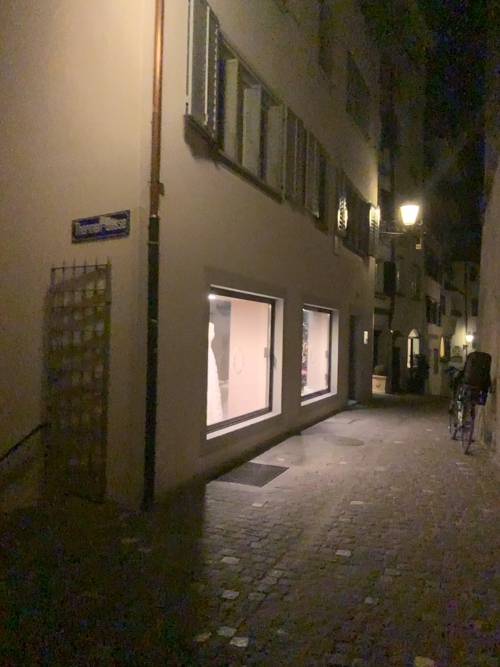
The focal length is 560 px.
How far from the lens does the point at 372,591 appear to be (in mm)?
3312

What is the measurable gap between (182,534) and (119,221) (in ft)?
8.48

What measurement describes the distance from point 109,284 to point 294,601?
288 cm

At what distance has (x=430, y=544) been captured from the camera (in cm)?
399

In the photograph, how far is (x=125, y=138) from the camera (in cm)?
479

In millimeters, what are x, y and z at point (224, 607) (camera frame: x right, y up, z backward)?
(-142, -1594, -3154)

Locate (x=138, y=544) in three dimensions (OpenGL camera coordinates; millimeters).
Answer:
(-786, -1547, -3938)

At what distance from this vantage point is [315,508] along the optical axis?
15.6ft

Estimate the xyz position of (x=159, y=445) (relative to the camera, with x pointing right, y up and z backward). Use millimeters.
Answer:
(-801, -1060, -4938)

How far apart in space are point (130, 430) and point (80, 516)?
772 millimetres

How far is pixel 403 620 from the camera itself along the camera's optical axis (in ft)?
9.84

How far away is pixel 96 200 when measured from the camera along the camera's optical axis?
15.6ft

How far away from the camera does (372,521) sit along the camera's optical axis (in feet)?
14.6

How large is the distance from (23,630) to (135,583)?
71 cm

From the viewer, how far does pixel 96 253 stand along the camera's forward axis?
476cm

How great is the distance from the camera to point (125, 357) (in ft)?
15.5
